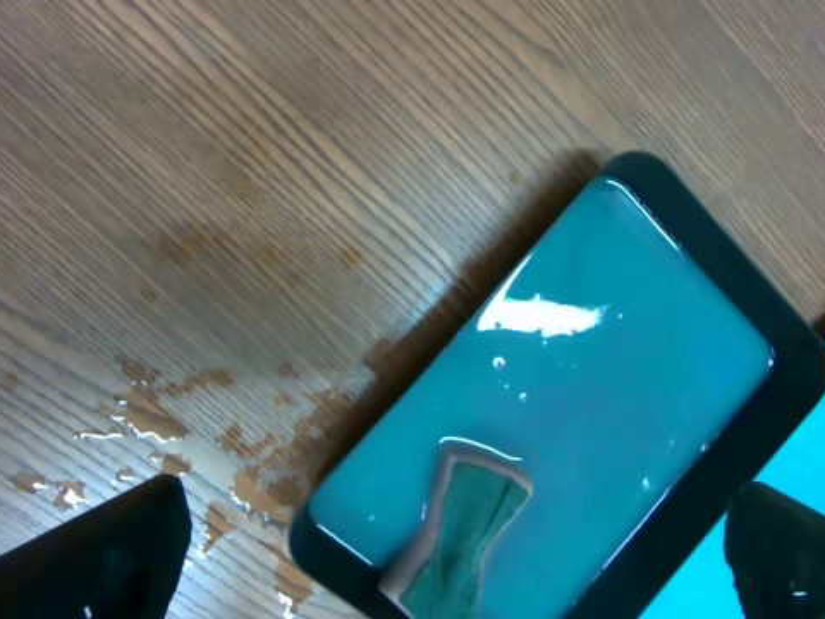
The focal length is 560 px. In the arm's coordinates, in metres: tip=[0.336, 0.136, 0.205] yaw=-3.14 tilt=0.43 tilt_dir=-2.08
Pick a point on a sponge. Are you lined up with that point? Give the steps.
Sponge: pixel (466, 523)
Spot straight below the gripper: (372, 340)
Gap right in the image ≈ 0.047 m
Gap up in the image ≈ -0.095 m
Image right, in the arm's axes = (cos(yaw), sin(yaw)) = (cos(-3.14), sin(-3.14)) = (-1.000, -0.002)
Image up, in the arm's axes = (-sin(yaw), cos(yaw)) = (0.002, -1.000)
Move = gap right × image right + gap up × image up = 0.047 × (-1.000, -0.002) + (-0.095) × (0.002, -1.000) = (-0.047, 0.095) m
New position = tip + move = (0.336, 0.136) + (-0.047, 0.095) = (0.289, 0.231) m
Distance to move = √((-0.047)² + 0.095²) = 0.106 m
Lined up (within 0.02 m)? 0.106 ≥ 0.02, so no
